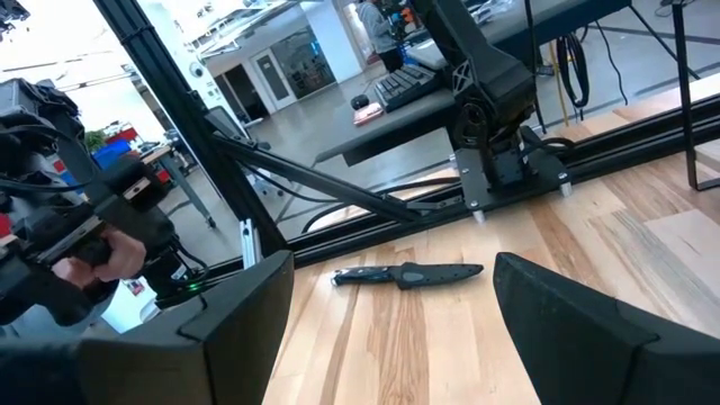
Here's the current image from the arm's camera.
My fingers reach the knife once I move 49 mm to the right, 164 mm down and 261 mm forward.
